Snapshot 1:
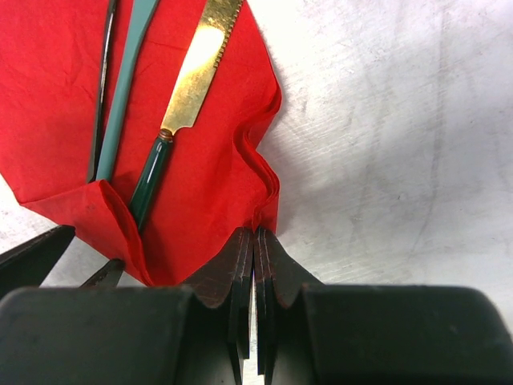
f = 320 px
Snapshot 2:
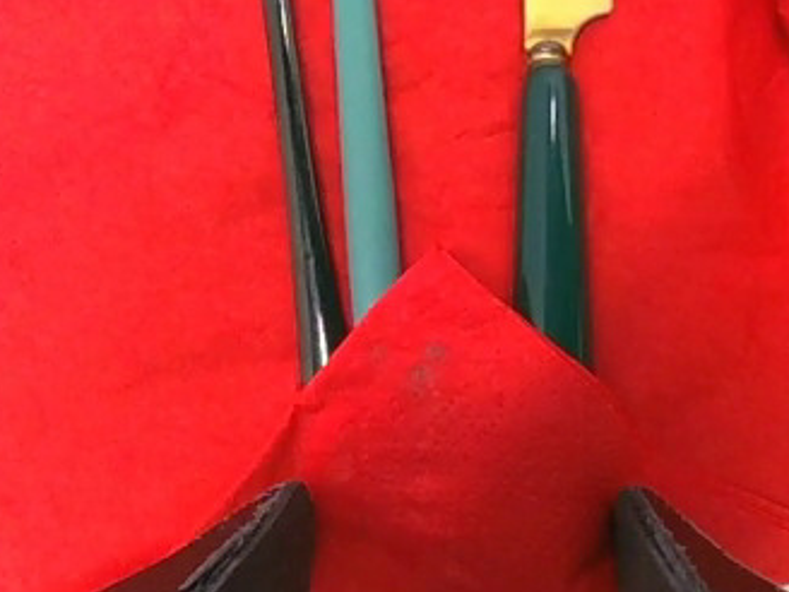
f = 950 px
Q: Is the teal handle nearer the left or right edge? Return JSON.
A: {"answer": "right"}
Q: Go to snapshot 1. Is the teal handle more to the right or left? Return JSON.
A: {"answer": "left"}
